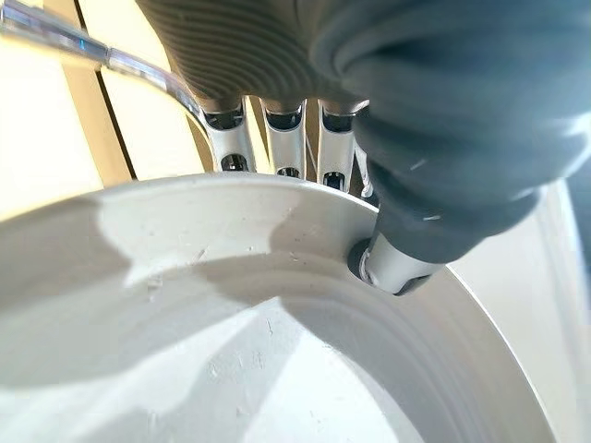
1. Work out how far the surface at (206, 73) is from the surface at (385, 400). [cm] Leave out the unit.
10.7
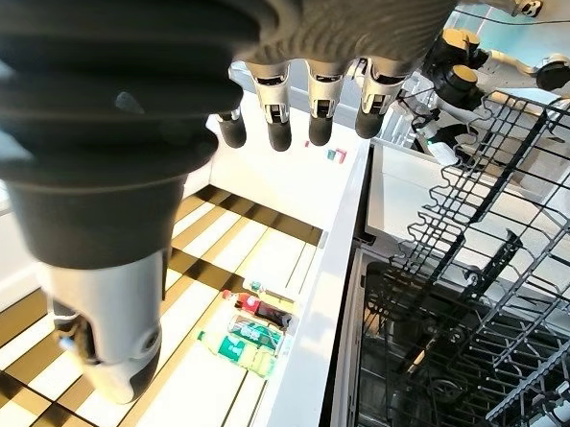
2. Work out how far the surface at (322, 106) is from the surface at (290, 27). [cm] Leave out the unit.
9.8
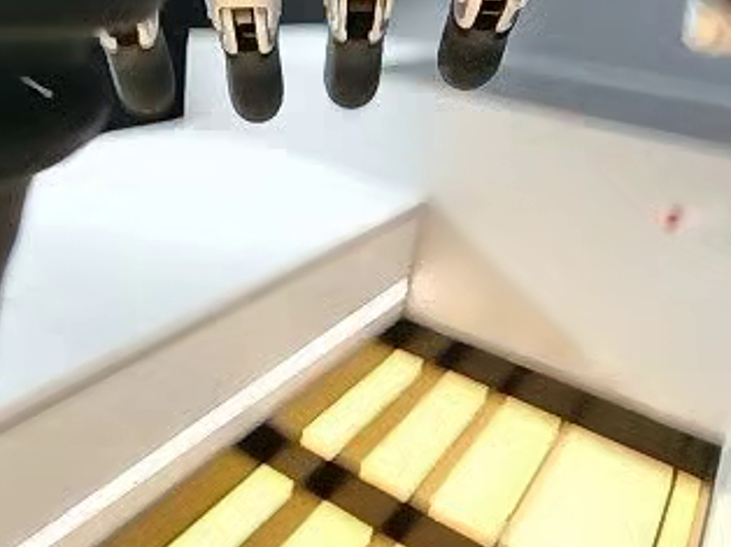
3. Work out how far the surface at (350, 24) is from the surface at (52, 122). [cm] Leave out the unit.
11.2
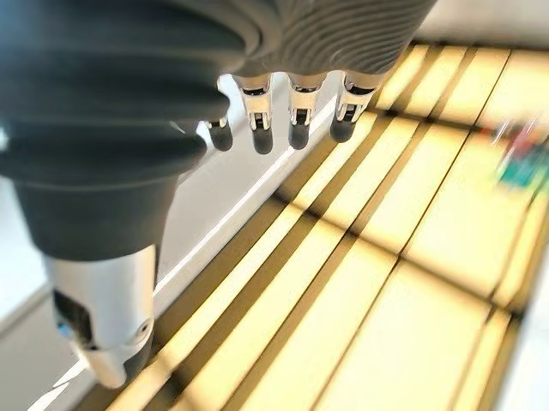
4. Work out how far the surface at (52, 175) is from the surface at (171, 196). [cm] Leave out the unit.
2.4
